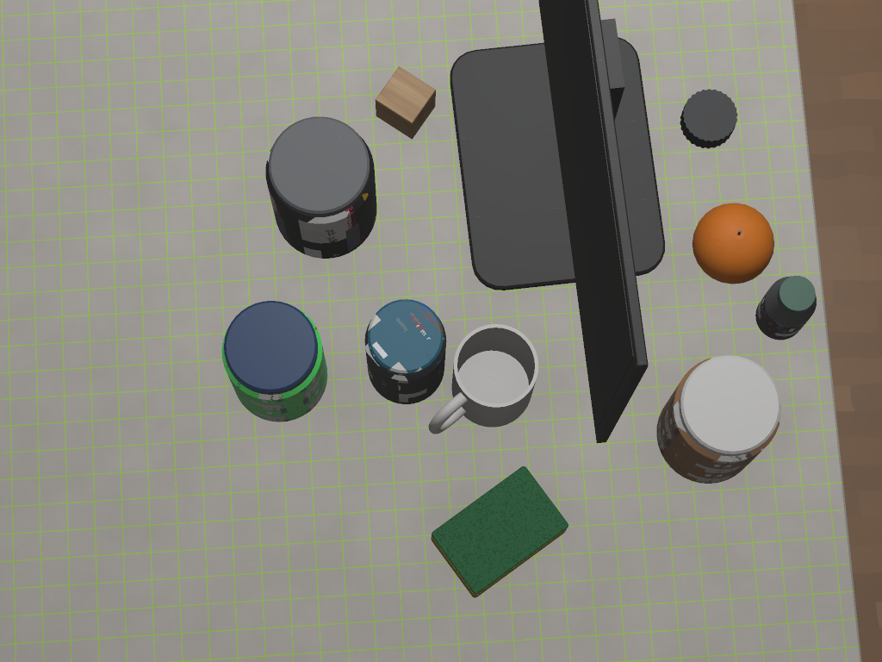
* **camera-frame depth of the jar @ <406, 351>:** 1.71 m
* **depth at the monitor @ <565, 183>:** 1.78 m
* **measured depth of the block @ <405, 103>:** 1.84 m
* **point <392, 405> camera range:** 1.84 m
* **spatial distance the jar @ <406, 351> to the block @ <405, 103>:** 0.25 m
